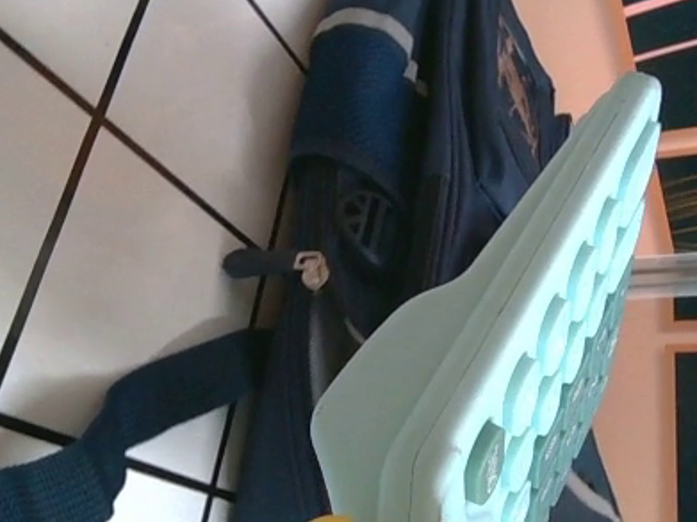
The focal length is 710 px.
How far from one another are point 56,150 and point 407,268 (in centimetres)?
14.7

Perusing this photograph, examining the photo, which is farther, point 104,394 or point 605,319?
point 104,394

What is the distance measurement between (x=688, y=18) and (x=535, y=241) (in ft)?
1.800

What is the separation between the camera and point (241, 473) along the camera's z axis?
0.275 metres

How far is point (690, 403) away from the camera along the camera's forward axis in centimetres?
83.0

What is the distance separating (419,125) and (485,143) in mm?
34

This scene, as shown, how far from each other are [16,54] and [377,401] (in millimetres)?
167

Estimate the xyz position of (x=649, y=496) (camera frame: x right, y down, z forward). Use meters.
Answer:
(0.356, 0.278, 0.799)

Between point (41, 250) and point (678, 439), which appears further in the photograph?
point (678, 439)

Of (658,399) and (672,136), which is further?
(658,399)

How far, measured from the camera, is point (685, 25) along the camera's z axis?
575mm

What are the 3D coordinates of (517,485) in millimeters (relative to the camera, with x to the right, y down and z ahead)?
(31, 41, 125)

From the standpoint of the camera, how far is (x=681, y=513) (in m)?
0.775

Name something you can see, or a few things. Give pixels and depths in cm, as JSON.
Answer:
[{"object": "calculator", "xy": [532, 351], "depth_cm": 11.2}]

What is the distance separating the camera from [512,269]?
114 mm

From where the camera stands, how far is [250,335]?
0.287 meters

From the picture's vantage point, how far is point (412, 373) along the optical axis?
108 millimetres

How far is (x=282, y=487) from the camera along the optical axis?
258 millimetres
